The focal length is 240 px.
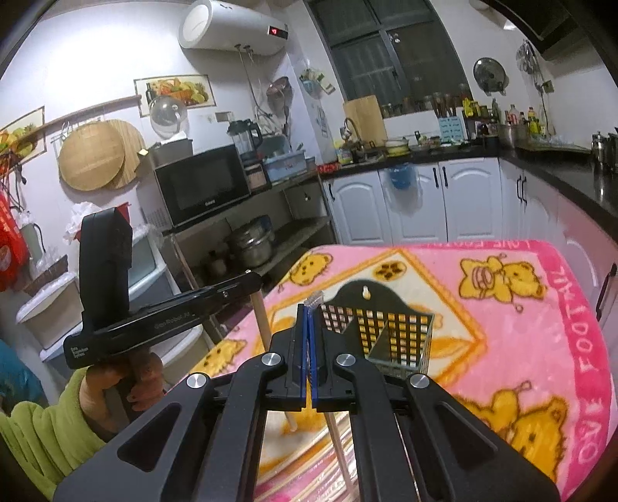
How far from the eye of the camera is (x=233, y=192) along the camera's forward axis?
3.312 feet

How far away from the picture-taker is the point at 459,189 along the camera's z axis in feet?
3.970

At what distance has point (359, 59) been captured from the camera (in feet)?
5.401

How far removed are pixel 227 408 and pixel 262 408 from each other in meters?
0.012

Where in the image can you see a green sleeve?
(46, 432)

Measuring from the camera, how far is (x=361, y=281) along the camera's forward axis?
0.288 m

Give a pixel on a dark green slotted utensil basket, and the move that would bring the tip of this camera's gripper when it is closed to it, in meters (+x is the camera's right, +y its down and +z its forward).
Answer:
[390, 331], offset (0.109, 0.066, 0.159)

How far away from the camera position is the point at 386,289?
270 mm

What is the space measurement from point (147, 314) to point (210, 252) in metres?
1.216

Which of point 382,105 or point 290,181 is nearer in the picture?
point 290,181

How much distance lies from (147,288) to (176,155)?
55.7 centimetres

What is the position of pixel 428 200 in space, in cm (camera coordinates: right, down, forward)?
(78.7, -34.7, 136.3)

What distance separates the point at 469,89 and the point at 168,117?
2.149 metres

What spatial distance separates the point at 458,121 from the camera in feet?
4.479

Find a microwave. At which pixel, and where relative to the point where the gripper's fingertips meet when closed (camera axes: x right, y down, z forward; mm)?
[205,185], offset (-430, -326, 784)

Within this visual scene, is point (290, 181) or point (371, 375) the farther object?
point (290, 181)

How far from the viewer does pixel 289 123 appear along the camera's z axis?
72.41 inches

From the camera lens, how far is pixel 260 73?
5.243ft

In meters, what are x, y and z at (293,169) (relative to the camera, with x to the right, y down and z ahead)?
(-0.089, -0.566, 1.526)
